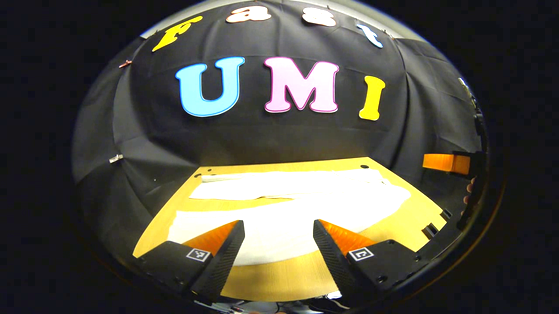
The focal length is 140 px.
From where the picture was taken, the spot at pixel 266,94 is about 52 centimetres away.
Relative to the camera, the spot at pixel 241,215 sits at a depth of 40 centimetres.
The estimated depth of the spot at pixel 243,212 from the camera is 42 centimetres.
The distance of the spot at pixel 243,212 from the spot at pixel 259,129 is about 41 centimetres.
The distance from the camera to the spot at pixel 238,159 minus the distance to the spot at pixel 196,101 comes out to 22 centimetres.
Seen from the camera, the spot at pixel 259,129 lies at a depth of 62 centimetres.
